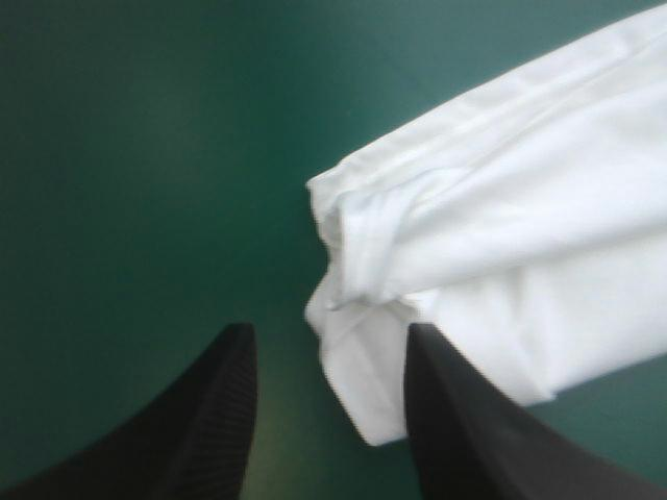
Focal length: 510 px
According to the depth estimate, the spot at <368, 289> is twenty-five centimetres from the camera.
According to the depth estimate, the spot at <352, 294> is twenty-six centimetres from the camera.
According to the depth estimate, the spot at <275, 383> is twenty-seven centimetres from the camera.
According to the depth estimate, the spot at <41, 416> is thirty centimetres from the camera.
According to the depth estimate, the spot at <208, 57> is thirty-one centimetres from the camera.
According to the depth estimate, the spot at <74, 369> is thirty centimetres from the camera.
